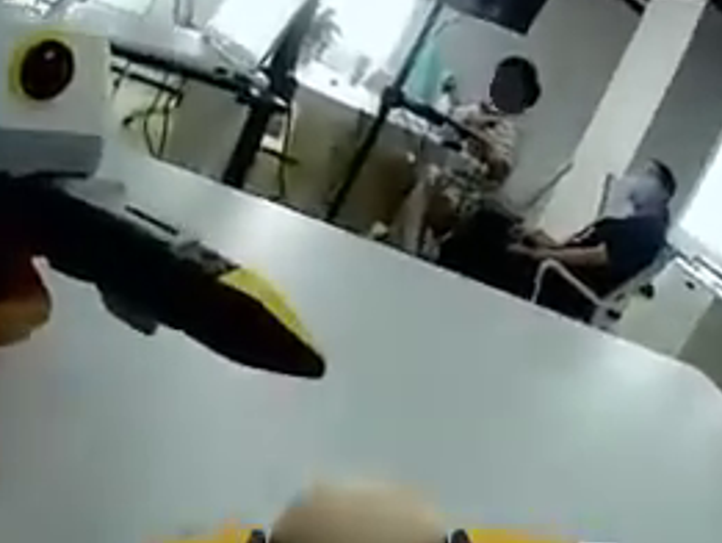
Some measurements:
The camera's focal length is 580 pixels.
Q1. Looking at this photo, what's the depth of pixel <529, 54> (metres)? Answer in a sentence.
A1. The z-distance from the camera to pixel <529, 54> is 4.335 m.

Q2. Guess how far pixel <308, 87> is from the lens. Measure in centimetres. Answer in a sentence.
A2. In this image, the depth of pixel <308, 87> is roughly 203.9 cm.

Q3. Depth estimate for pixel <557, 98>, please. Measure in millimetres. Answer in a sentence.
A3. Relative to the camera, pixel <557, 98> sits at a depth of 4476 mm.

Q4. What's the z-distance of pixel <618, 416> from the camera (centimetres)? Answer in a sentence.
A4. Relative to the camera, pixel <618, 416> sits at a depth of 56.8 cm.

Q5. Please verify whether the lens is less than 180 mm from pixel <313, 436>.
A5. no

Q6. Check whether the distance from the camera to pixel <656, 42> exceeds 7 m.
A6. no

